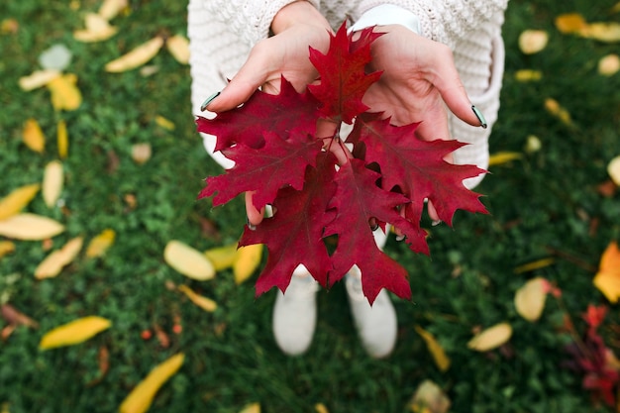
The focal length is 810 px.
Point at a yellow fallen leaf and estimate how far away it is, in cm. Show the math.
Position in the image: (73, 332)
Opposite edges: (39, 344), (109, 320)
Apparent size = √((109 - 39)² + (344 - 320)²) = 74 px
True size ≈ 12.6 cm
Distance from the camera = focal length × true size / apparent size = 810 × 12.6 / 74 = 137.9 cm
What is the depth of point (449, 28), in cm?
98.7
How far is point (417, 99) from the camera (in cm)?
97.2
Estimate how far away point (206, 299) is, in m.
1.410
